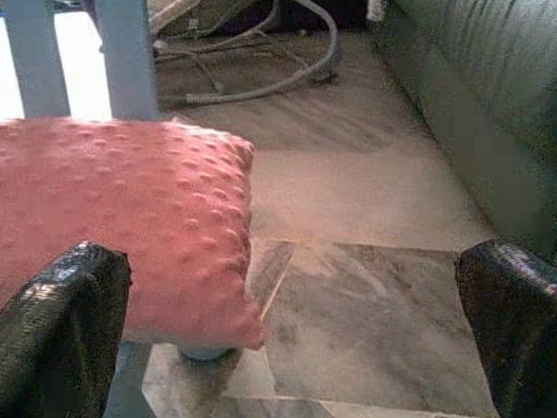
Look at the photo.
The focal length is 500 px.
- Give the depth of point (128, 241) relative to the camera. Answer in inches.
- ~11.2 inches
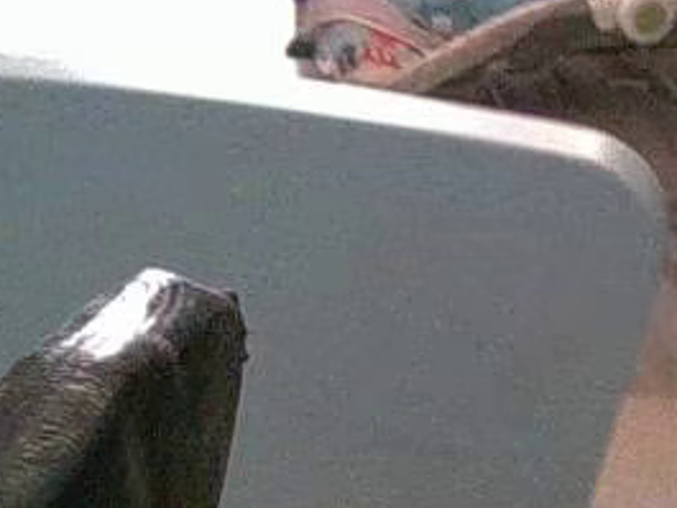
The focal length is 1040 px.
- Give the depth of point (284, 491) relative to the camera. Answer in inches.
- ~15.8 inches
